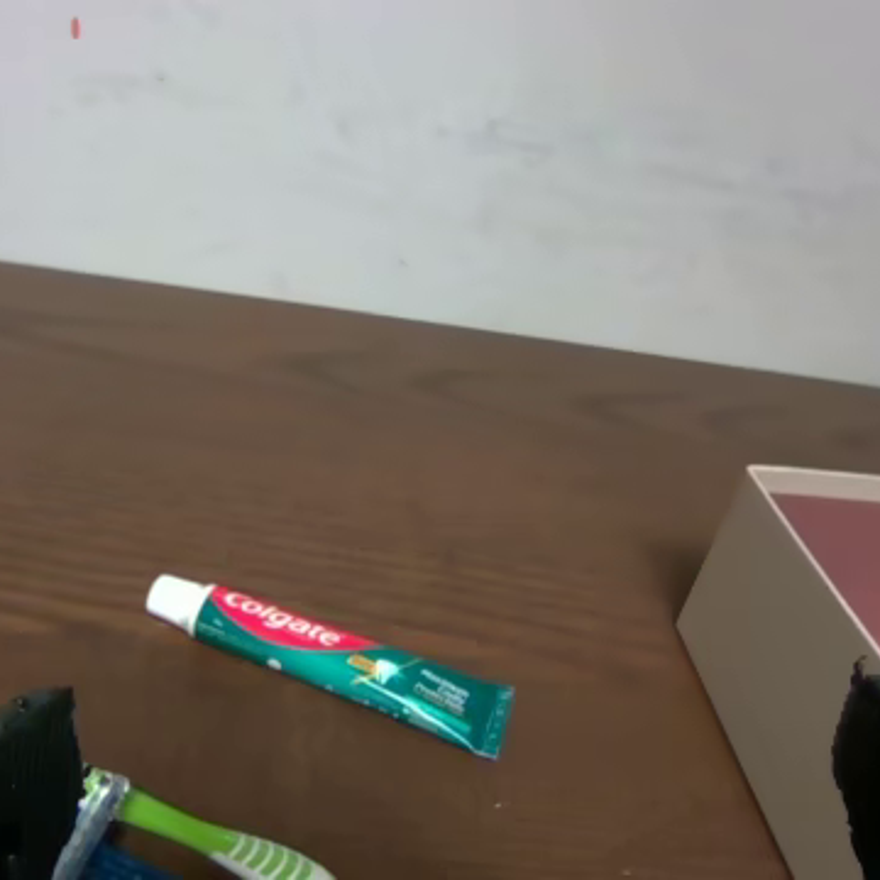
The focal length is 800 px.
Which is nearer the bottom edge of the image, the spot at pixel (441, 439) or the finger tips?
the finger tips
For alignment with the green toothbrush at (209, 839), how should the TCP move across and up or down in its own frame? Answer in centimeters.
7.1 centimeters left; 14.1 centimeters down
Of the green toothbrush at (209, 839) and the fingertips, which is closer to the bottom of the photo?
the green toothbrush at (209, 839)
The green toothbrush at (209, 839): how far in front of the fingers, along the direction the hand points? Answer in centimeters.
around 9.1 centimeters
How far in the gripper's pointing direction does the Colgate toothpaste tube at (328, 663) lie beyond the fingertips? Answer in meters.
around 0.161 meters
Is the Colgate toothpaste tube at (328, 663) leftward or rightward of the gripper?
left
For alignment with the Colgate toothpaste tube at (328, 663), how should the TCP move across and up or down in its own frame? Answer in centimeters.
4.3 centimeters left; 13.5 centimeters down
